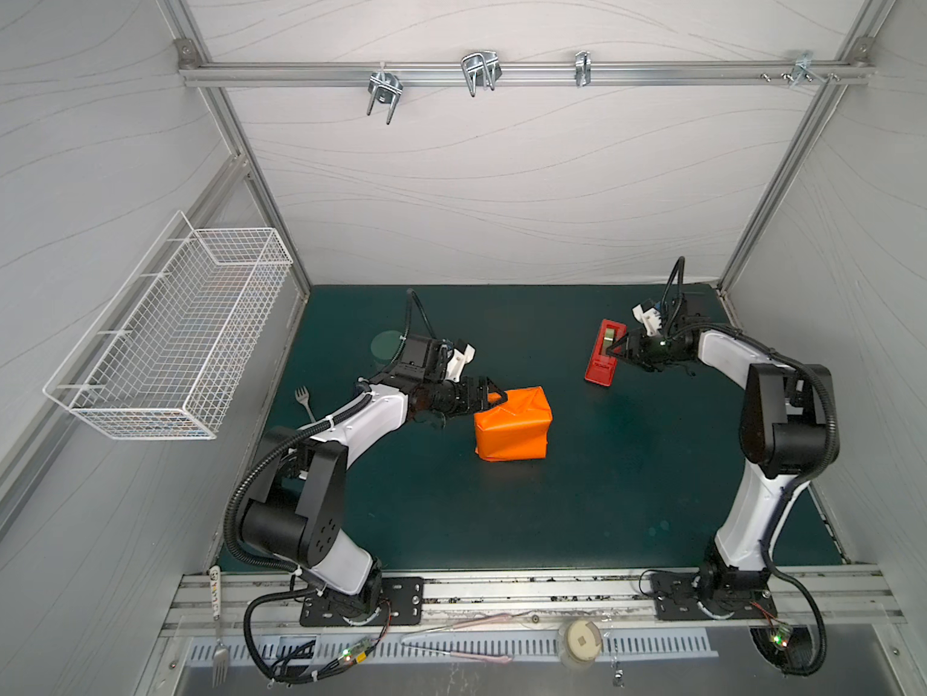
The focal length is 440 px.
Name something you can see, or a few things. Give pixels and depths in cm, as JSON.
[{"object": "silver metal fork", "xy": [302, 395], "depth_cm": 99.9}]
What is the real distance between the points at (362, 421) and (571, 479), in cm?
50.7
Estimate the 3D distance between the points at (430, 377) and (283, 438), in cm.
33.8
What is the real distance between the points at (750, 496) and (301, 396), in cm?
89.0
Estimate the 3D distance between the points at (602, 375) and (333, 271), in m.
0.78
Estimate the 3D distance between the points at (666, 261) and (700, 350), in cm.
54.9
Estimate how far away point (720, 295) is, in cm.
126.0
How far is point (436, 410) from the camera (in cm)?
78.8
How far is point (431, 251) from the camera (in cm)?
119.3
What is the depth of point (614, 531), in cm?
82.8
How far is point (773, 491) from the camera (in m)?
0.57
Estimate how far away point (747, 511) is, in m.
0.61
